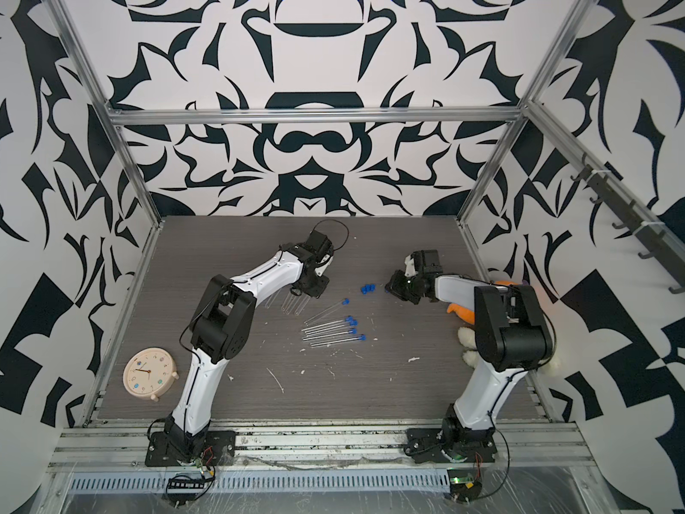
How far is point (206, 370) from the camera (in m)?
0.584
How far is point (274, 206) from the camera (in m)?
1.266
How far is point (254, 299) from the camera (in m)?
0.556
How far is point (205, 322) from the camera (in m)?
0.571
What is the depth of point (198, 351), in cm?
58.4
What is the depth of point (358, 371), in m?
0.875
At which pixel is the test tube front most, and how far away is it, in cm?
(361, 338), 92.3 cm
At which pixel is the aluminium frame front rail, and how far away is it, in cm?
(520, 444), 76.9 cm
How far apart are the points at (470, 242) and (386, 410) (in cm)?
74.9
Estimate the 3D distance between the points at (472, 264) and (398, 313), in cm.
36.3
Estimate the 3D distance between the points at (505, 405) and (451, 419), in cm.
12.1
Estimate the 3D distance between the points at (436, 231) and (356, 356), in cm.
62.4
